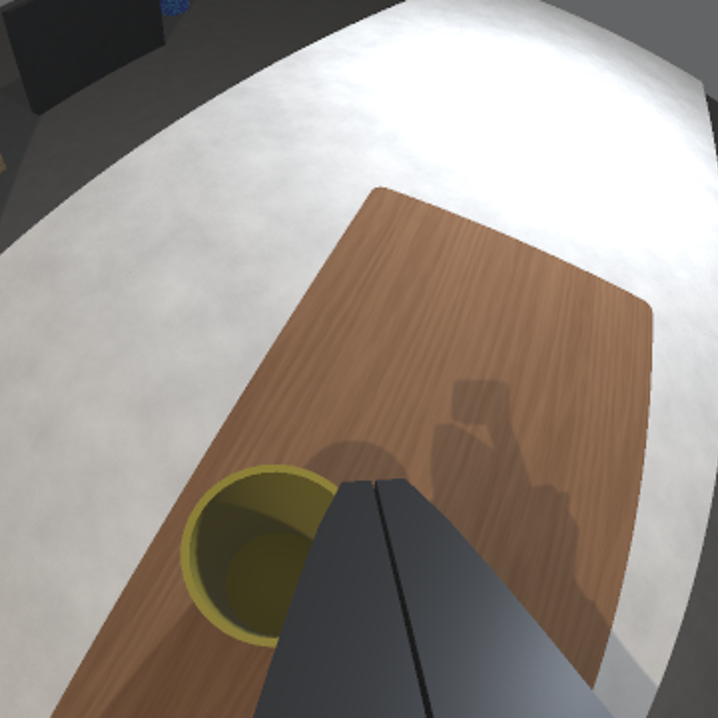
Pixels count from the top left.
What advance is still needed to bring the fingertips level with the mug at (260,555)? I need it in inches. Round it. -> 5
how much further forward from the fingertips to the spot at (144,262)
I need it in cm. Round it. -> 31
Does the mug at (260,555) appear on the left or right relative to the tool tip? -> left
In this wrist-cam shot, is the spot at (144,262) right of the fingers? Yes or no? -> No
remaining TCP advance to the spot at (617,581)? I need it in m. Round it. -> 0.11
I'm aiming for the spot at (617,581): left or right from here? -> right
